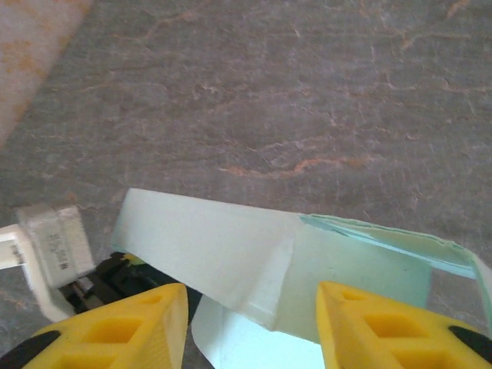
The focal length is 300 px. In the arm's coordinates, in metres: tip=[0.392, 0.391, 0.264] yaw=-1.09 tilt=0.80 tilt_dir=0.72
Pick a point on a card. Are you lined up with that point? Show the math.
Card: at (231, 254)
Going straight down, the gripper lands at: (257, 293)
Error right in the picture ≈ -0.013 m
Error up in the picture ≈ 0.015 m
Picture right, in the arm's axes = (cos(yaw), sin(yaw)) = (cos(-1.09), sin(-1.09)) = (0.462, -0.887)
Picture up, in the arm's axes = (-sin(yaw), cos(yaw)) = (0.887, 0.462)
Move = error right × picture right + error up × picture up = -0.013 × (0.462, -0.887) + 0.015 × (0.887, 0.462) = (0.007, 0.018) m
Target = tip + move = (0.392, 0.391) + (0.007, 0.018) = (0.399, 0.409) m
Distance to move = √(0.007² + 0.018²) = 0.019 m
Lined up (within 0.02 m)? 0.019 < 0.02, so yes
